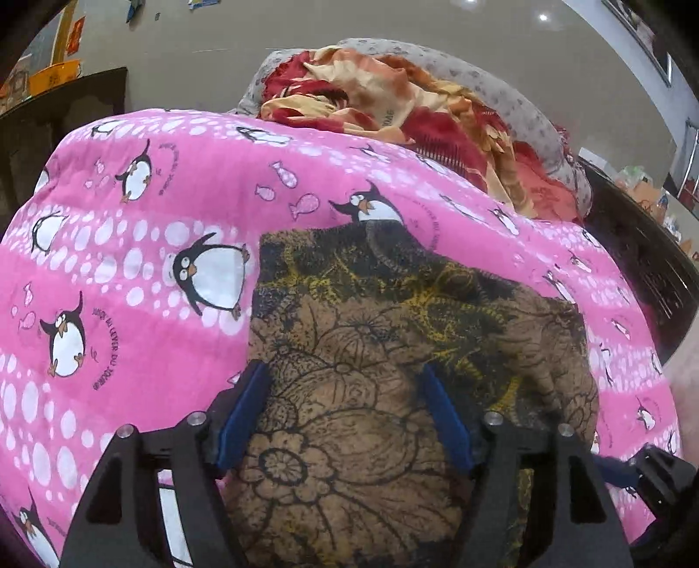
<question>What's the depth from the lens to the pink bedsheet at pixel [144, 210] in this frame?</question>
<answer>0.144 meters</answer>
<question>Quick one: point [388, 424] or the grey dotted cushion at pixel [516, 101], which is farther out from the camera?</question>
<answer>The grey dotted cushion at pixel [516, 101]</answer>
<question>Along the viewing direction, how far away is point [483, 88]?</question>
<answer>0.578 meters</answer>
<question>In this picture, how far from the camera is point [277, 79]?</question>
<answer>0.440 meters</answer>
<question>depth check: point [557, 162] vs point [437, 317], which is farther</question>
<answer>Point [557, 162]</answer>
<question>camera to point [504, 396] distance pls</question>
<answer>0.115 meters</answer>
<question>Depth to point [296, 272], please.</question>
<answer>0.137 meters</answer>
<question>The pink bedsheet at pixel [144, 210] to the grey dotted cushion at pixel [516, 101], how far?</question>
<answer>1.017 meters</answer>
